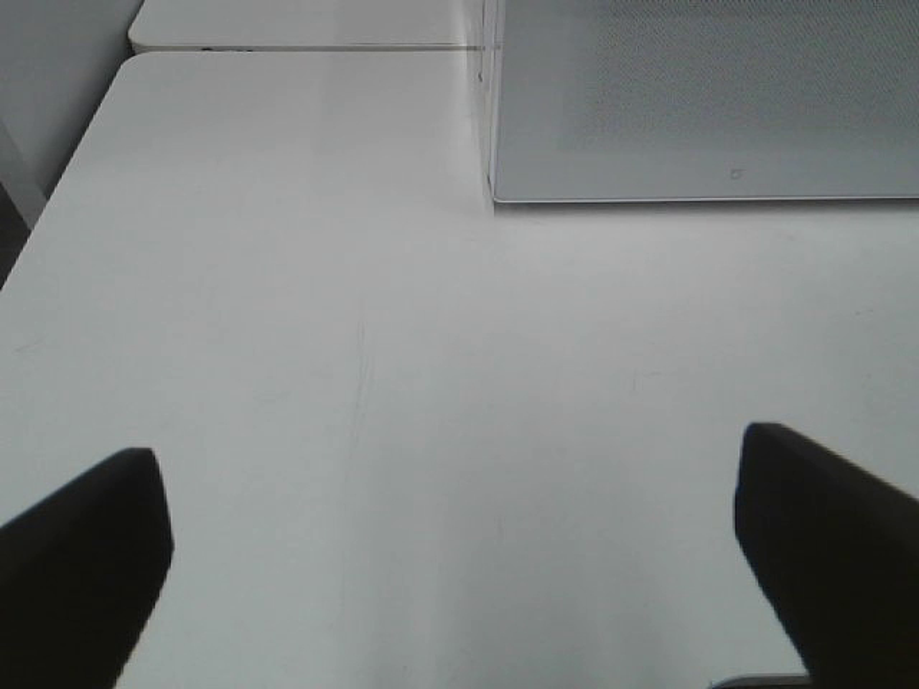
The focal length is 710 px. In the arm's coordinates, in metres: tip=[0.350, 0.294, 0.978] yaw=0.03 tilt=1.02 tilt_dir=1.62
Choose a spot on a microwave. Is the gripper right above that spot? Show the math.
Microwave: at (610, 99)
Spot straight below the gripper: below the picture
Gap right in the picture ~ 0.101 m
Gap up in the picture ~ 0.356 m
Picture right, in the arm's axes = (cos(yaw), sin(yaw)) = (cos(0.03), sin(0.03)) = (1.000, 0.030)
Picture up, in the arm's axes = (-sin(yaw), cos(yaw)) = (-0.030, 1.000)
Move = gap right * picture right + gap up * picture up = 0.101 * (1.000, 0.030) + 0.356 * (-0.030, 1.000) = (0.090, 0.359) m
Goal = tip + move = (0.350, 0.294) + (0.090, 0.359) = (0.440, 0.653) m
Distance to move = sqrt(0.090**2 + 0.359**2) = 0.370 m
Lined up (within 0.02 m)? 0.370 >= 0.02, so no
